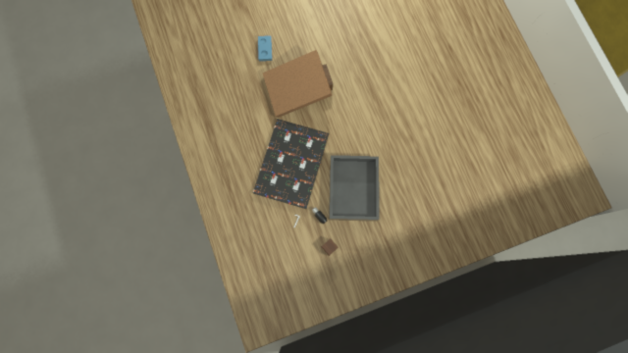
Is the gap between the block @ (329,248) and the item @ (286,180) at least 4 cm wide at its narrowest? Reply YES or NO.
YES
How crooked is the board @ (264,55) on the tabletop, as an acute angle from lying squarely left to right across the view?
Approx. 87°
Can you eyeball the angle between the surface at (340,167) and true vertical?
Approx. 90°
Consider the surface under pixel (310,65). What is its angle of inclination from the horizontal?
Approx. 18°
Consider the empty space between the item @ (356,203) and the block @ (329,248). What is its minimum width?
Approx. 5 cm
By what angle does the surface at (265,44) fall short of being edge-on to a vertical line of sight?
Approx. 87°
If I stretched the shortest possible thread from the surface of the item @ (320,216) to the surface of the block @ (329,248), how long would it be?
Approx. 4 cm
